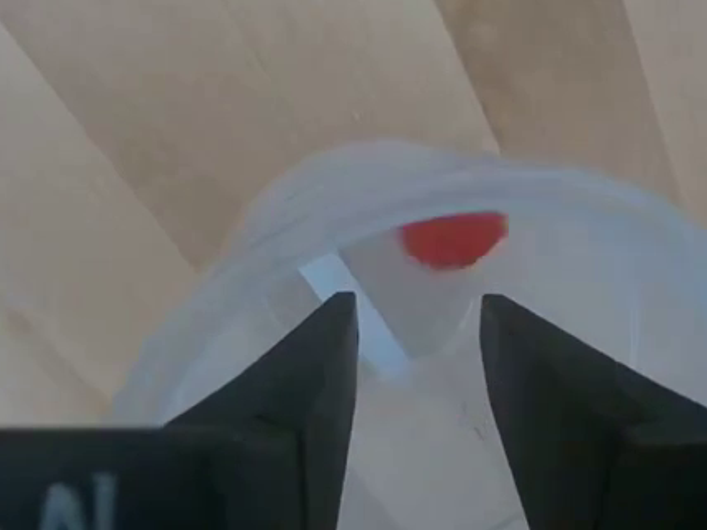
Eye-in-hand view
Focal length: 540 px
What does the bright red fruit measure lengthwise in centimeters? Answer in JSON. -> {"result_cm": 3.1}
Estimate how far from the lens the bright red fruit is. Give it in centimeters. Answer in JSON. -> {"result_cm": 16.0}
